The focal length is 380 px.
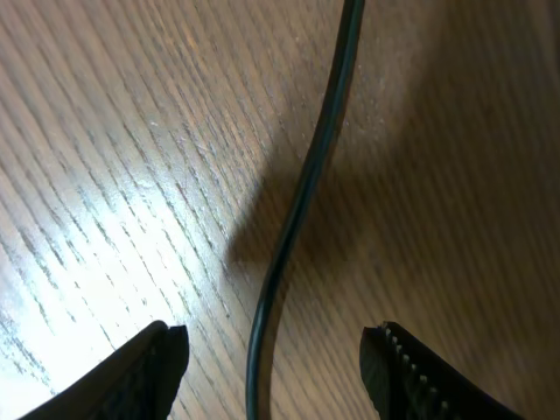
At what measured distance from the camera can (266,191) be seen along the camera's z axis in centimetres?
11.9

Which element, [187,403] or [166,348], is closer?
[166,348]

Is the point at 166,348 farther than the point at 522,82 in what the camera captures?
No

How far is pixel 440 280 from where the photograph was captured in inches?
4.92

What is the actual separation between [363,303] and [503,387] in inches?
2.36

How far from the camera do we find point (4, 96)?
113 mm

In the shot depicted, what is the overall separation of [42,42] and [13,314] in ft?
0.291

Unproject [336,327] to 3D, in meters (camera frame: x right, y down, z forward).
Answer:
(0.019, 0.039, 0.128)

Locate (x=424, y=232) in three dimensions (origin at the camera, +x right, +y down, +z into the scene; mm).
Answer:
(46, 7, 122)

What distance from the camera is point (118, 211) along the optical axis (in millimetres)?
119

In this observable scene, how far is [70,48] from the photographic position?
0.110 m

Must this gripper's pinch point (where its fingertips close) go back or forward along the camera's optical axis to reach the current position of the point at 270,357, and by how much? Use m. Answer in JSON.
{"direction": "forward", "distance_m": 0.035}

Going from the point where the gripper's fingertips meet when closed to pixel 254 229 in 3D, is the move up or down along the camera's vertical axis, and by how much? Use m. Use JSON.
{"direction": "up", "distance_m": 0.028}

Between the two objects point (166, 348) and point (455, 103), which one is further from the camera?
point (455, 103)

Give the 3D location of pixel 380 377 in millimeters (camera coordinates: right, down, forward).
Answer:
(25, 41, 93)

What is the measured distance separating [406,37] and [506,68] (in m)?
0.032

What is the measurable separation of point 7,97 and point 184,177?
5.8 centimetres

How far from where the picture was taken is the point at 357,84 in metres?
0.113

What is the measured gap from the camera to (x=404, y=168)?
11.8cm

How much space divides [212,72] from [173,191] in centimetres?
3.8

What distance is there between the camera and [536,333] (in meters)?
0.129

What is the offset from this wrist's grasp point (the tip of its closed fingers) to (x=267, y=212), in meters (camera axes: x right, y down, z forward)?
(-0.002, -0.033, 0.025)

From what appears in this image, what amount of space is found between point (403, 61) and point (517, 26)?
34mm

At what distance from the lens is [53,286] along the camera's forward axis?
12.4 cm

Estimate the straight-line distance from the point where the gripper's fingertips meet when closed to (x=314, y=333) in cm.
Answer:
3.6
